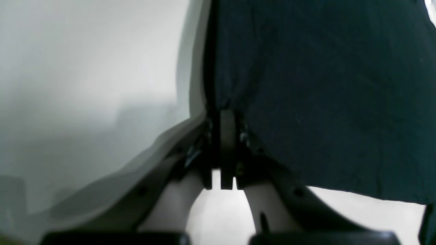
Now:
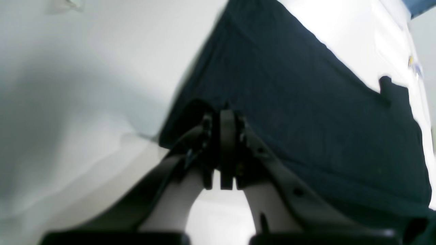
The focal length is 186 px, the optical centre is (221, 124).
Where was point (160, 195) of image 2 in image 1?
on the gripper
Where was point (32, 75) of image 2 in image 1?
out of view
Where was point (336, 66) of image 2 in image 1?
out of view
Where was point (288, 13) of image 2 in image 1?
out of view
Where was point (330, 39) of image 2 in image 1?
out of view
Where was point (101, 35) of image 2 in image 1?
out of view
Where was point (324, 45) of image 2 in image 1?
out of view
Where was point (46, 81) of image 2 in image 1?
out of view
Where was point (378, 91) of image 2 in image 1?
out of view
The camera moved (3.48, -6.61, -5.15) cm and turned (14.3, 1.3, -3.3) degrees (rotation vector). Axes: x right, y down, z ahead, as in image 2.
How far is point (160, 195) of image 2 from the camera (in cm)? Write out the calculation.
In image 1: it moves with the camera, so can't triangulate
Depth ~ 6.0 cm
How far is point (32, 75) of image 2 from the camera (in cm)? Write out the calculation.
In image 1: out of view, so can't triangulate
Depth ~ 14.9 cm
